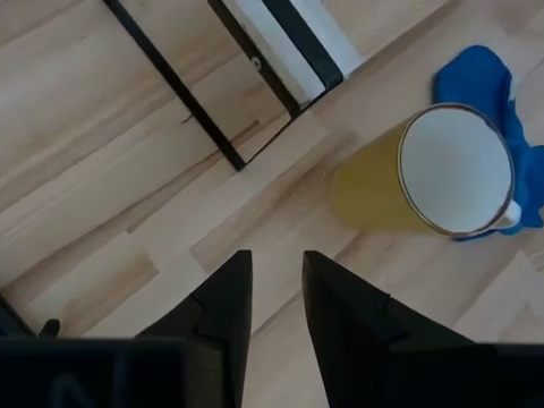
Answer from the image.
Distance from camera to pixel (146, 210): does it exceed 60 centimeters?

no

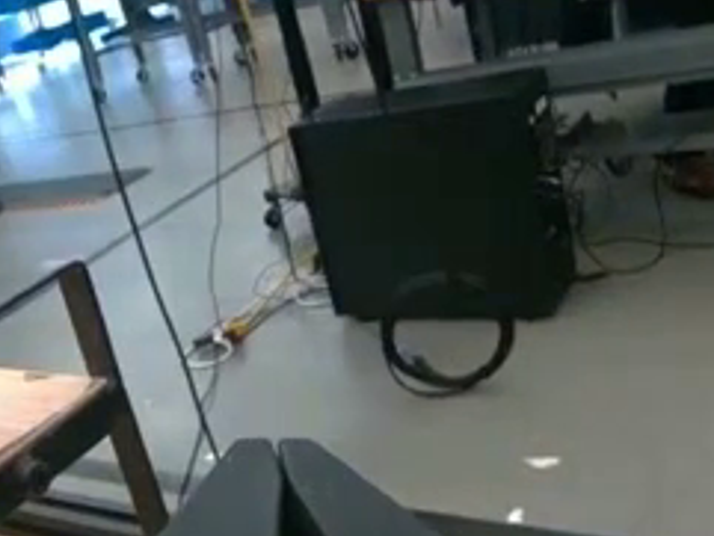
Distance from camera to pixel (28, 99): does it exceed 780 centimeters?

no

